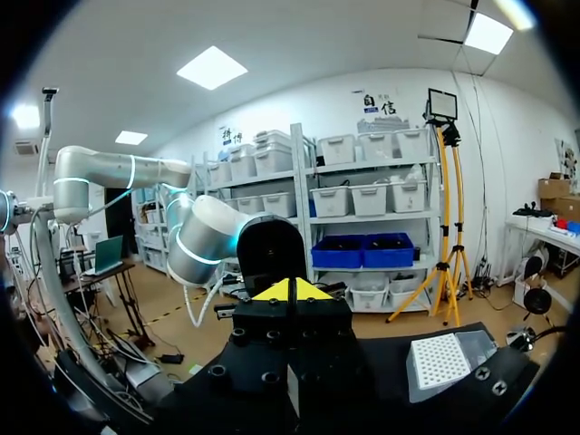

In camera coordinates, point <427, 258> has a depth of 1.3 m.
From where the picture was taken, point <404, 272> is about 1.7 m away.
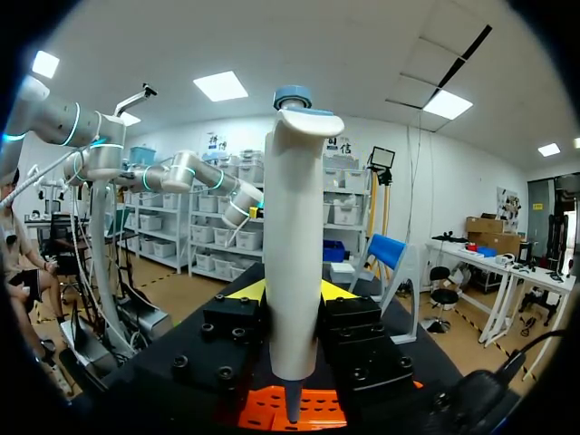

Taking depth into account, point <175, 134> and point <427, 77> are 4.2 m apart.
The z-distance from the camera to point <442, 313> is 1.5 m.
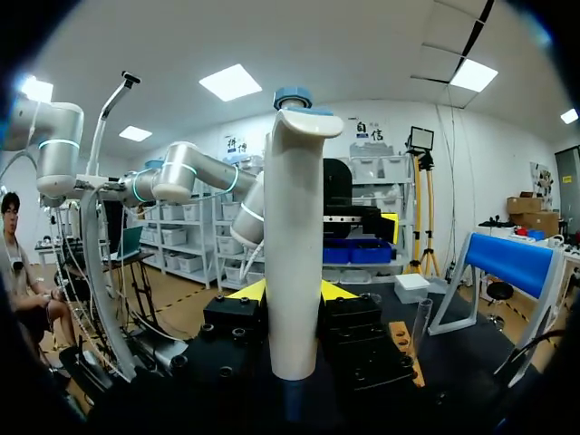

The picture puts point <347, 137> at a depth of 2.4 m.
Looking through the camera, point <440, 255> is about 2.0 m away.
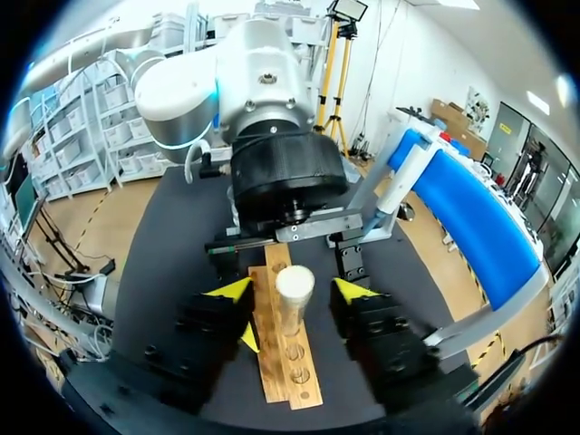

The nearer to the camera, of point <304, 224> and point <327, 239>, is point <304, 224>.
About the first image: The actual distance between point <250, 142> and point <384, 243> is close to 2.0 m.
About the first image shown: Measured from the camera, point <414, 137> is 1.2 m away.
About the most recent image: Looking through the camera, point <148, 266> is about 0.3 m away.
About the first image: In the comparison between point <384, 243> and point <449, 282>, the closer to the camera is point <449, 282>.
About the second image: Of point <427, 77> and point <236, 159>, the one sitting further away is point <236, 159>.
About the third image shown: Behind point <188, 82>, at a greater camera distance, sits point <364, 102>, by 0.6 m.
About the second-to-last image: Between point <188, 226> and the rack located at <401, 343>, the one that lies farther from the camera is point <188, 226>.
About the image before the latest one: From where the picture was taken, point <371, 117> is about 2.3 m away.
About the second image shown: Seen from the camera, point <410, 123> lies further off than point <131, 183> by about 1.8 m.
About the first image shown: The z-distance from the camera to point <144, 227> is 3.1 m.
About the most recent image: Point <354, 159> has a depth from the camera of 2.4 m.
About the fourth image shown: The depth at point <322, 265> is 0.4 m.
